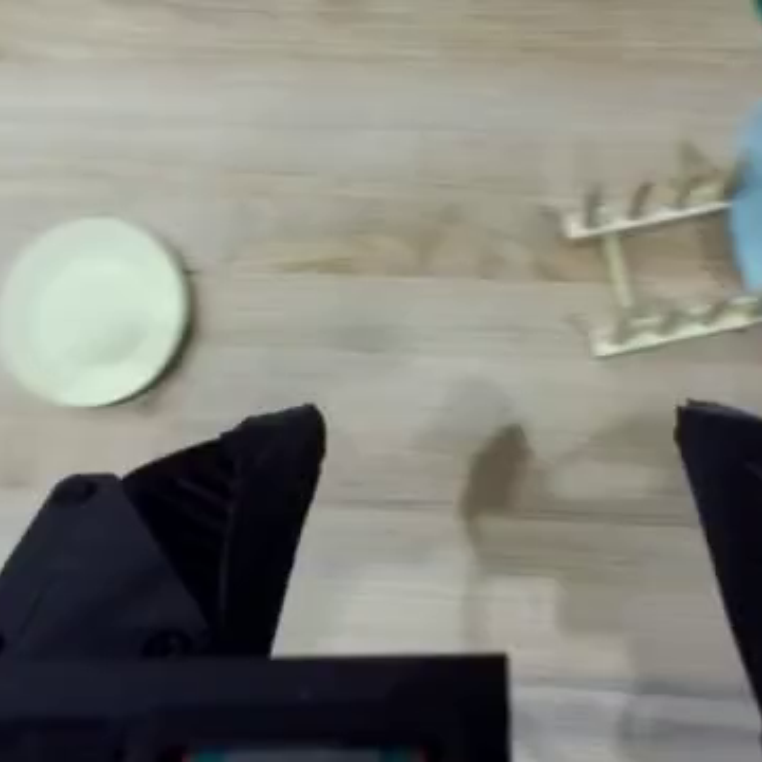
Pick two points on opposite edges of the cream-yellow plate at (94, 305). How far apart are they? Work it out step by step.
Real size ~ 11.3 cm
Opposite edges: (93, 219), (93, 405)
Size in pixels = 405 - 219 = 186 px
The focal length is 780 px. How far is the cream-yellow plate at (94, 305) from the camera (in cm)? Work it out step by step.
Distance from the camera = focal length * real size / size in pixels = 780 * 11.3 / 186 = 47.4 cm
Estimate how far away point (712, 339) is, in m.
0.438
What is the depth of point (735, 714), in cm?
40.9
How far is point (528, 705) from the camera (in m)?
0.417
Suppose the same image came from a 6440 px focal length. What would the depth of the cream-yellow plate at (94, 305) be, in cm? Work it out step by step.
Distance from the camera = focal length * real size / size in pixels = 6440 * 11.3 / 186 = 391.2 cm
